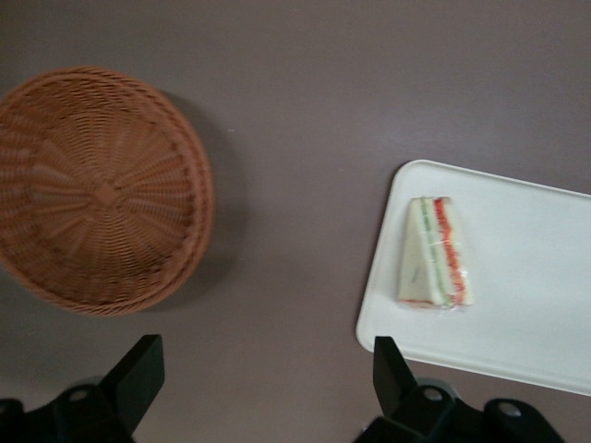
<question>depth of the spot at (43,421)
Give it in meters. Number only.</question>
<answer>0.099</answer>
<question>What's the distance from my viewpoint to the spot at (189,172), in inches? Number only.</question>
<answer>17.7</answer>
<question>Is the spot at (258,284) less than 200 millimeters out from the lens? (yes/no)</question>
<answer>no</answer>
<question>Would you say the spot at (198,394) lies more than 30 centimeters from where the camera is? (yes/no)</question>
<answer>yes</answer>
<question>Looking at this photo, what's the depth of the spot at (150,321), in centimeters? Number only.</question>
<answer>49.7</answer>
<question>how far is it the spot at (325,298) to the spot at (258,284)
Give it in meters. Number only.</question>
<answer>0.094</answer>
